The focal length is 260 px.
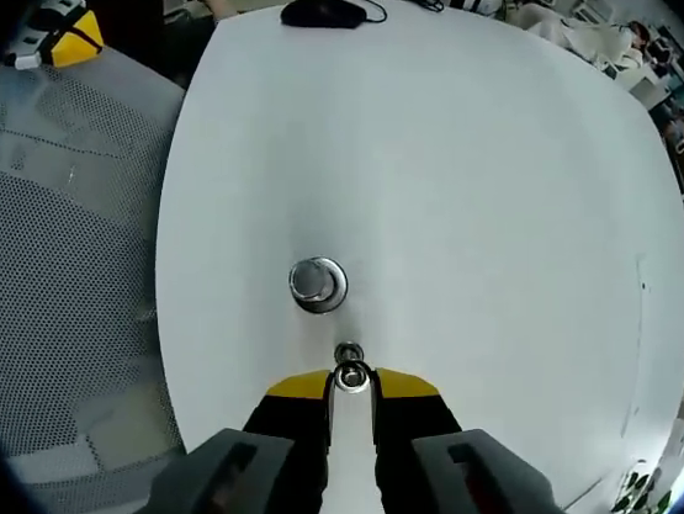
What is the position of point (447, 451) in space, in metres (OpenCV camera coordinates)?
(0.026, 0.048, 0.047)

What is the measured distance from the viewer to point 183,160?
20.4 centimetres

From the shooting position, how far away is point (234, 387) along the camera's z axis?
0.171 m

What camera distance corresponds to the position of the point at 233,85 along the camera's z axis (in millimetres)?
220

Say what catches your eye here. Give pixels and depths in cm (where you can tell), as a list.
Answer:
- shiny metal cylinder (318, 281): 11.7 cm
- grey mesh chair (42, 270)
- black mouse (323, 12)
- small stud (349, 356)
- white table (486, 208): 19.4 cm

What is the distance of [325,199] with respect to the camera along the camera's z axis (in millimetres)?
195

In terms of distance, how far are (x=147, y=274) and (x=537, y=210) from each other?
38.1cm

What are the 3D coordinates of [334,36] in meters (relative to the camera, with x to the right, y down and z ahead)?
(-0.009, -0.271, 0.234)

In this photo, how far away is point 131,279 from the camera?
0.621ft

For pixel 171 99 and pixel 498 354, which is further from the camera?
pixel 171 99

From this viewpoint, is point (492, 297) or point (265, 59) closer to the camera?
point (492, 297)

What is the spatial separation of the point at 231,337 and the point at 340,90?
239 millimetres

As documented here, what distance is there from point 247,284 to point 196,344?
6.8 centimetres

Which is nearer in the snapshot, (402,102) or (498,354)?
(498,354)

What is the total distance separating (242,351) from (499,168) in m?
0.271

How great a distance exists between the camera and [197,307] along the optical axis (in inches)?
7.13

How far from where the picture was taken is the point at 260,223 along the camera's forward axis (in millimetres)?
192

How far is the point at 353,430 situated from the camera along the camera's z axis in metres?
0.165
